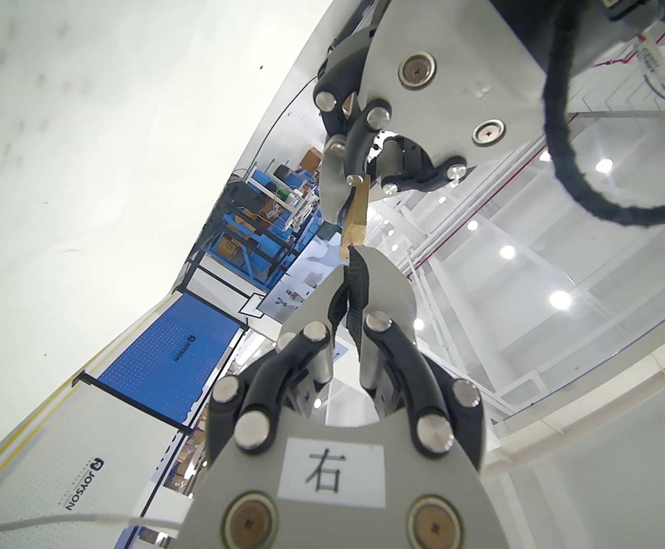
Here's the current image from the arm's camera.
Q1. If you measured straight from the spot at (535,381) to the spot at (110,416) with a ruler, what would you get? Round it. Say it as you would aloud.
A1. nineteen feet

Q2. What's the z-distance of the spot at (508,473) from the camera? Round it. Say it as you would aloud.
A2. twelve feet

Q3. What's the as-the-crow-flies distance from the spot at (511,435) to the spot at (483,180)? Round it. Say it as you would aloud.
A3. eighteen feet

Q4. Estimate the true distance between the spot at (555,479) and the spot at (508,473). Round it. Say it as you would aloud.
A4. two feet

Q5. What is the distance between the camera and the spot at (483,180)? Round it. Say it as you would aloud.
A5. twenty-one feet

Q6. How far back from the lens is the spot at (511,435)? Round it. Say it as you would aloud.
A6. twelve feet

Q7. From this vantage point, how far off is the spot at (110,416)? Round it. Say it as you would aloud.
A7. seven feet

